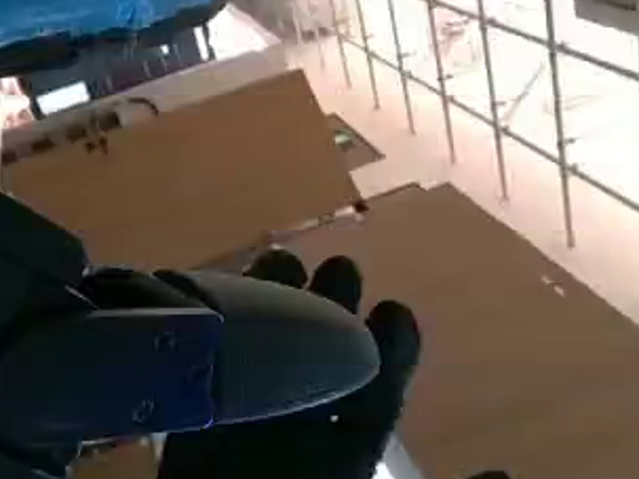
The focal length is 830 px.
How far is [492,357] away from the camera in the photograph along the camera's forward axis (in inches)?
118.97

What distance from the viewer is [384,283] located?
11.284 feet

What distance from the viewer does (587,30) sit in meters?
3.573

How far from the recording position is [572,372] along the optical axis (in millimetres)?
2923

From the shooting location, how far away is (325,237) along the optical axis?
3830 mm

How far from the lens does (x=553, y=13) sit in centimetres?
372.2

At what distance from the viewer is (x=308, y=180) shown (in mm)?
4344

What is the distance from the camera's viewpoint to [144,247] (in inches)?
158.14
